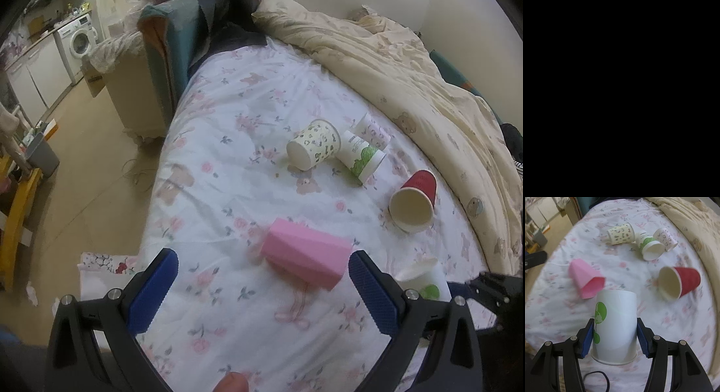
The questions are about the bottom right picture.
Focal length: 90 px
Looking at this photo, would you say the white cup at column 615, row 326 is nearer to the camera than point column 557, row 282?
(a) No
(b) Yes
b

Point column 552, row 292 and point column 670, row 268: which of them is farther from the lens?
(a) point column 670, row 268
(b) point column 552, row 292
b

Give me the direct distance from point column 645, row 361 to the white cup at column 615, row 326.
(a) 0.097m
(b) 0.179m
b

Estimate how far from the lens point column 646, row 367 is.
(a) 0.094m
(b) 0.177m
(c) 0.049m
b

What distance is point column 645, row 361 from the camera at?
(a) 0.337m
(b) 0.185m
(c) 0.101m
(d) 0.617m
b

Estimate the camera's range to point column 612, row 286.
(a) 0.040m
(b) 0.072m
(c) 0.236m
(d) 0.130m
c

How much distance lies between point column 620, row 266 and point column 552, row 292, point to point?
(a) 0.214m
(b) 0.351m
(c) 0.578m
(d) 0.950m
a

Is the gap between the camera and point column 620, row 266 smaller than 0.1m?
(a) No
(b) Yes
a

